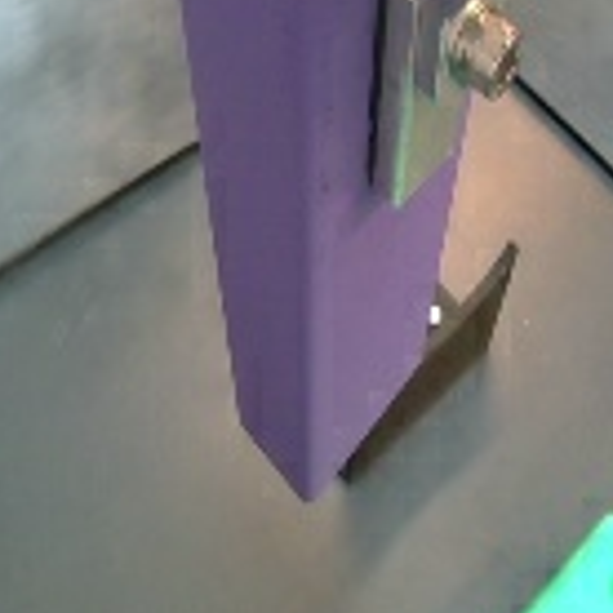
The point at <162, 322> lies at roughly forty-five centimetres from the camera.
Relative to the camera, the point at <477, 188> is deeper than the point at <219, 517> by twelve centimetres.
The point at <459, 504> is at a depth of forty centimetres.
